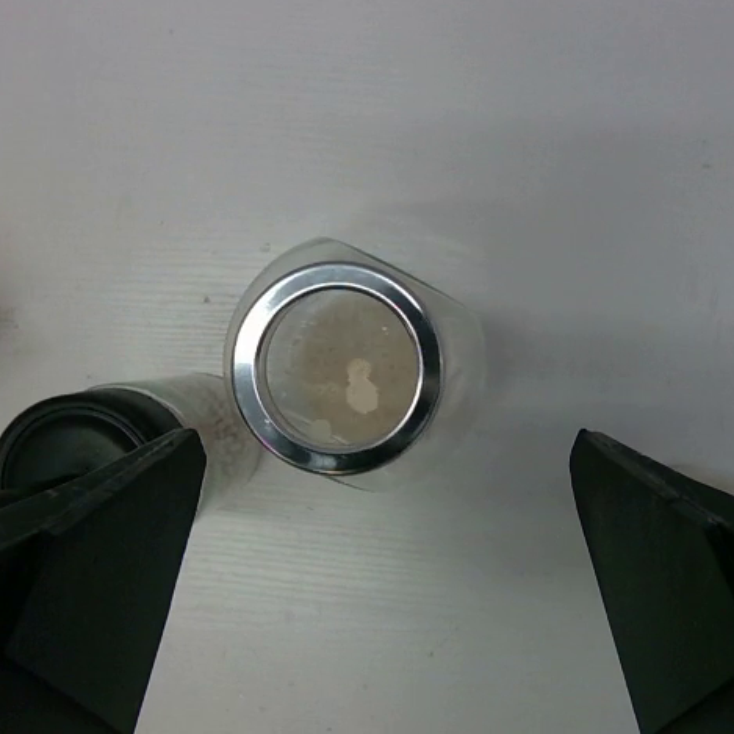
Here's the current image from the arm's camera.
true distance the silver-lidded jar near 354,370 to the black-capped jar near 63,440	4 in
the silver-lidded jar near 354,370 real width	3 in
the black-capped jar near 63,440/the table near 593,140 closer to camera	the black-capped jar
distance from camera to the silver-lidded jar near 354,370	8 in
